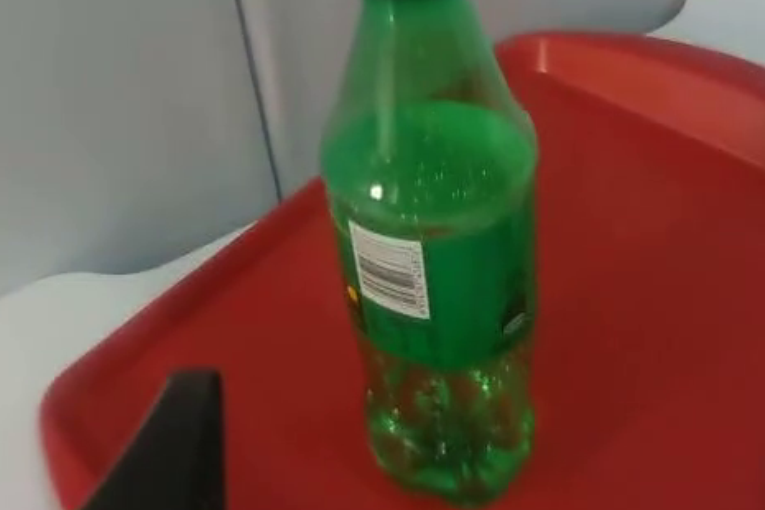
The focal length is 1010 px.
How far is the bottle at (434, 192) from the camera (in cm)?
28.2
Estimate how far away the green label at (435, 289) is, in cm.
31.0
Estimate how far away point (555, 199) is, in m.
0.493
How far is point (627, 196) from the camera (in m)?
0.487
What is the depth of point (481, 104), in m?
0.272
